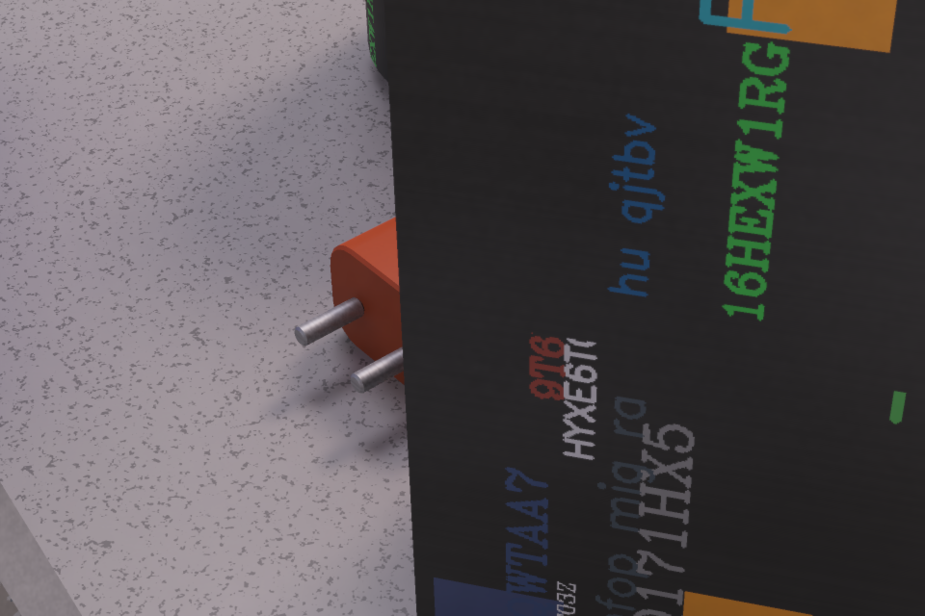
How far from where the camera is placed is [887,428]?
0.972ft

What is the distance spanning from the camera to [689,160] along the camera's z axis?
0.28 meters

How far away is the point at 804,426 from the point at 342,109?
0.708 feet

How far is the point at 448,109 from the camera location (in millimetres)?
281

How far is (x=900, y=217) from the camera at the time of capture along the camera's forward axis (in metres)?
0.27

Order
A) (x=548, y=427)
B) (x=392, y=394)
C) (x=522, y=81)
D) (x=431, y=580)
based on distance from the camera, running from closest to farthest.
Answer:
(x=522, y=81)
(x=548, y=427)
(x=431, y=580)
(x=392, y=394)

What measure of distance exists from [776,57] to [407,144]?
0.06 meters

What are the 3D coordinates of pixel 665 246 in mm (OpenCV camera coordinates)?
(29, -9, 286)

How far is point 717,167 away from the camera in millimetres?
275

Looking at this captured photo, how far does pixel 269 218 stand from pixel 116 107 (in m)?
0.06

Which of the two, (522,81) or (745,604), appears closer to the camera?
(522,81)

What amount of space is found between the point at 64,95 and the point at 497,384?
22.2 centimetres

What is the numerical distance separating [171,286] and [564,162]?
17.4 cm

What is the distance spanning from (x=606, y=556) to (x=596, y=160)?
81 millimetres

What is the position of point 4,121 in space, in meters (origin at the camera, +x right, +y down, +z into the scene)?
(-0.113, -0.046, 0.487)

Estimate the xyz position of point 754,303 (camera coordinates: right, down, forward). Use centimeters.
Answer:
(4.3, -0.1, 28.8)

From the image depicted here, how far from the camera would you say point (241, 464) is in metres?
0.39

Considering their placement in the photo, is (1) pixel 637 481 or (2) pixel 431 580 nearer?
(1) pixel 637 481

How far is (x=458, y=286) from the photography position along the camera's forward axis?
30.1cm

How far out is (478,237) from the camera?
294 millimetres

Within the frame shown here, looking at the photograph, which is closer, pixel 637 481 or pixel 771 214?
pixel 771 214

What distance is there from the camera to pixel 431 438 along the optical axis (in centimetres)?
32.4

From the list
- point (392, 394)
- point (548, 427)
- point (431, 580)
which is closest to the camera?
point (548, 427)
